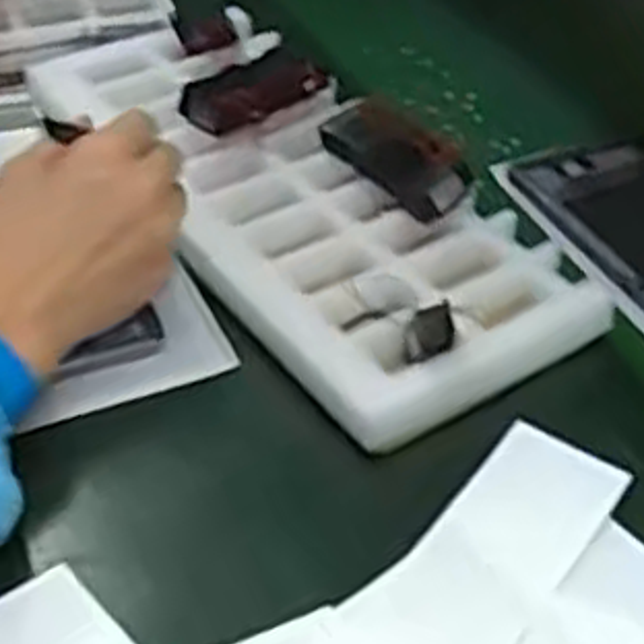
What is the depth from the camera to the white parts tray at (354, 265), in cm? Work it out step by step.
Edges: (26, 75), (610, 327)
Actual size parallel to the image plane: about 34.1 cm
Size in the image = sqrt((610 - 26)^2 + (327 - 75)^2) = 636 px
Focal length: about 1250 px
Depth = focal length * actual size / size in the image = 1250 * 34.1 / 636 = 67.0 cm
